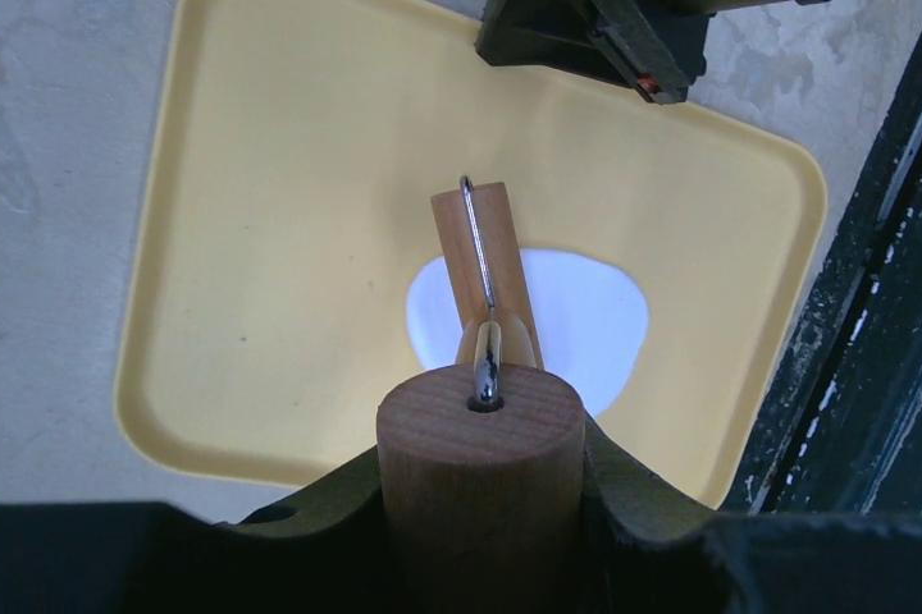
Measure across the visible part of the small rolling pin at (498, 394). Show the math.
True size ≈ 3.4 cm
Edge pixels: (388, 394), (576, 394)
Size in the image = 576 - 388 = 188 px
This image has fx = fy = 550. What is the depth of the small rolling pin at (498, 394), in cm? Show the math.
Depth = focal length × true size / size in the image = 550 × 3.4 / 188 = 9.9 cm
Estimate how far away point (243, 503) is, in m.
0.261
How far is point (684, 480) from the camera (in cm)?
32.1
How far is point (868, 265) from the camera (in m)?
0.319
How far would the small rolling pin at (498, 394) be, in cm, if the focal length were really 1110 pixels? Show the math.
Depth = focal length × true size / size in the image = 1110 × 3.4 / 188 = 20.1 cm
